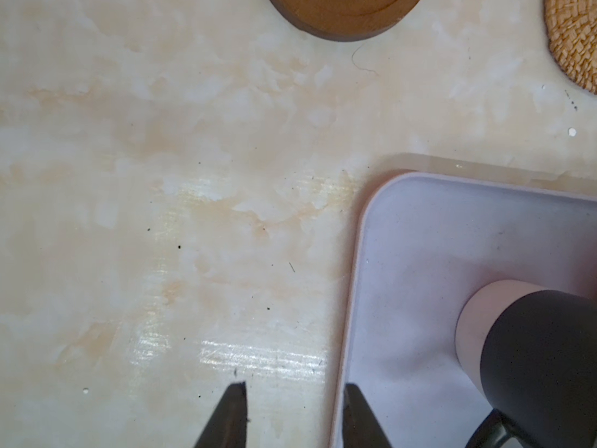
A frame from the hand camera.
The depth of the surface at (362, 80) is 21.2 centimetres.
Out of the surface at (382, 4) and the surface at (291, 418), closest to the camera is the surface at (382, 4).
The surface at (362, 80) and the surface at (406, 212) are 7.9 centimetres apart.
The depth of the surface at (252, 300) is 22.1 centimetres.
